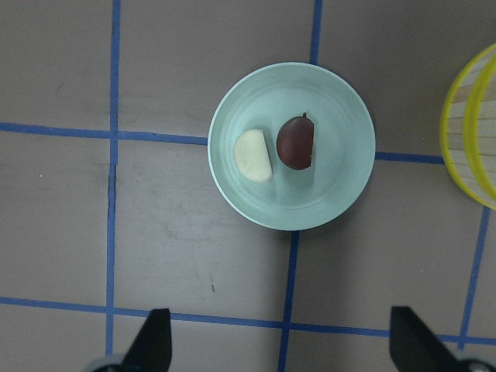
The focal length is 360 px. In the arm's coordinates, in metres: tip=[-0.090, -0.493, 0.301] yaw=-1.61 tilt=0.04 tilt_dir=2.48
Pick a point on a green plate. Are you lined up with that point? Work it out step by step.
Green plate: pixel (300, 199)
Where the gripper would land: (265, 199)
Gap right in the picture ≈ 0.044 m
Gap up in the picture ≈ -0.001 m
Picture right, in the arm's axes = (cos(yaw), sin(yaw)) = (cos(-1.61), sin(-1.61)) = (-0.039, -0.999)
Picture up, in the arm's axes = (-sin(yaw), cos(yaw)) = (0.999, -0.039)
Move = gap right × picture right + gap up × picture up = 0.044 × (-0.039, -0.999) + (-0.001) × (0.999, -0.039) = (-0.003, -0.044) m
Goal = tip + move = (-0.090, -0.493) + (-0.003, -0.044) = (-0.093, -0.537) m
Length of the move = √((-0.003)² + (-0.044)²) = 0.044 m
Lined up (within 0.02 m)? 0.044 ≥ 0.02, so no
